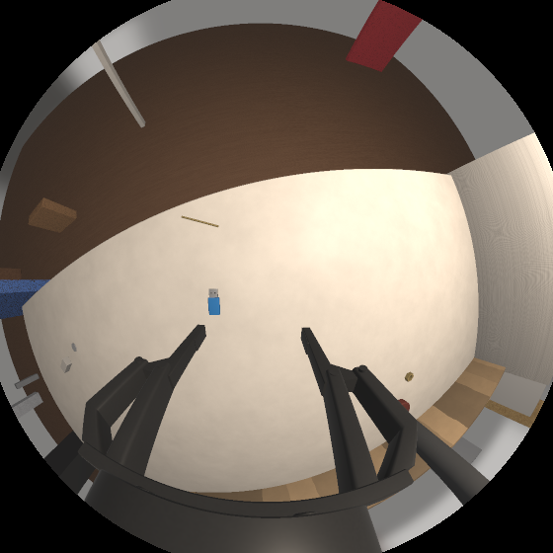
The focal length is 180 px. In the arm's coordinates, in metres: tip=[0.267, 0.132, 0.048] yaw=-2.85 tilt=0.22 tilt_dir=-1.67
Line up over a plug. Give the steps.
Plug: at (213, 302)
Going straight down, the gripper lands at: (251, 305)
Error right in the picture ~ -0.053 m
Error up in the picture ~ 0.003 m
Picture right, in the arm's axes = (cos(yaw), sin(yaw)) = (cos(-2.85), sin(-2.85)) = (-0.958, -0.287)
Picture up, in the arm's axes = (-sin(yaw), cos(yaw)) = (0.287, -0.958)
Move = error right * picture right + error up * picture up = -0.053 * (-0.958, -0.287) + 0.003 * (0.287, -0.958) = (0.052, 0.012) m
Target = tip + move = (0.267, 0.132) + (0.052, 0.012) = (0.319, 0.144) m
Length of the move = sqrt(0.052**2 + 0.012**2) = 0.053 m
Lined up already (within 0.02 m)? 0.053 >= 0.02, so no
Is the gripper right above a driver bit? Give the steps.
Driver bit: at (199, 221)
Going straight down, the gripper lands at: (251, 305)
Error right in the picture ~ -0.079 m
Error up in the picture ~ 0.118 m
Picture right, in the arm's axes = (cos(yaw), sin(yaw)) = (cos(-2.85), sin(-2.85)) = (-0.958, -0.287)
Picture up, in the arm's axes = (-sin(yaw), cos(yaw)) = (0.287, -0.958)
Move = error right * picture right + error up * picture up = -0.079 * (-0.958, -0.287) + 0.118 * (0.287, -0.958) = (0.110, -0.090) m
Target = tip + move = (0.267, 0.132) + (0.110, -0.090) = (0.377, 0.042) m
Length of the move = sqrt(0.110**2 + (-0.090)**2) = 0.142 m
Lined up (within 0.02 m)? 0.142 >= 0.02, so no
